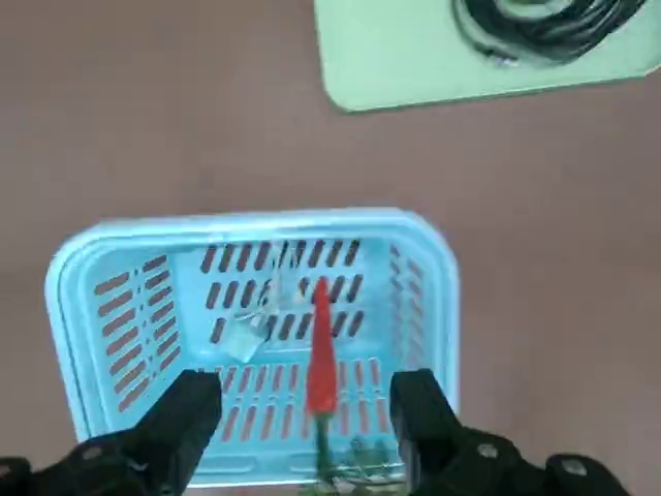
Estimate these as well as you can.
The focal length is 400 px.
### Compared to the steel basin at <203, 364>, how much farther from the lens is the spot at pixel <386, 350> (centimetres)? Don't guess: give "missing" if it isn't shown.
missing

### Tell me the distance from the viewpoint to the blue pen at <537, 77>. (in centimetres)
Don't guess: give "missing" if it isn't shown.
missing

